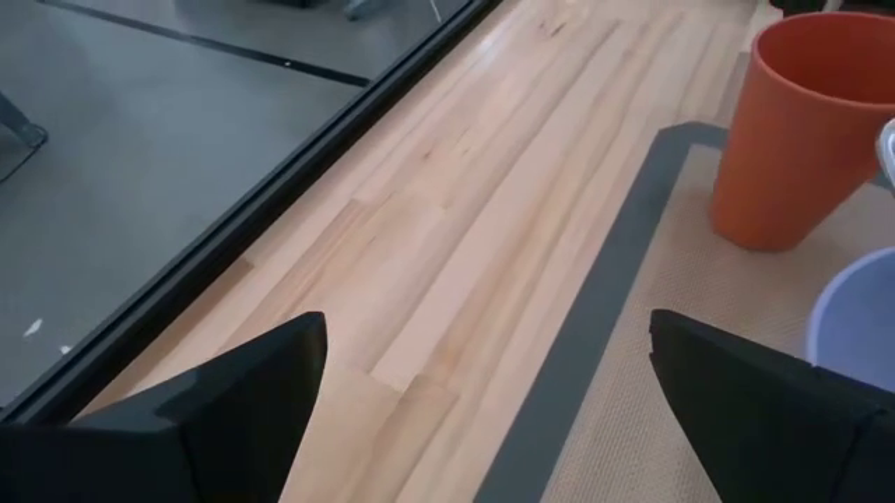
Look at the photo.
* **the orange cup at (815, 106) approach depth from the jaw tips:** 10.4 centimetres.
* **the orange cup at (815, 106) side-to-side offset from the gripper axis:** 14.4 centimetres right.
